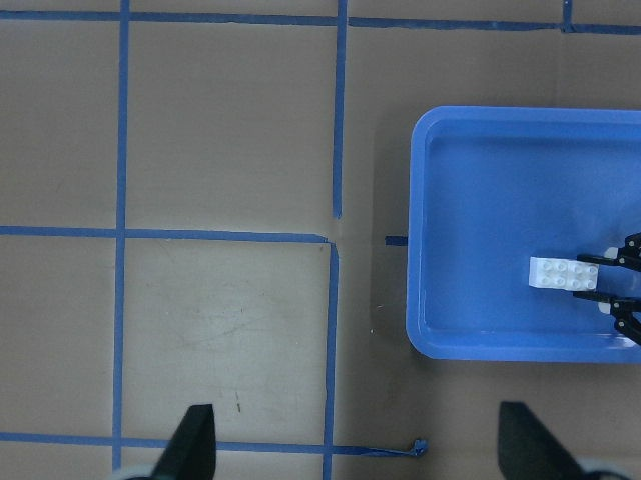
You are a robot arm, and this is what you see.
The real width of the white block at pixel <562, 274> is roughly 1.2 in.
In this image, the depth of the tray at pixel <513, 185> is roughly 19.9 in.
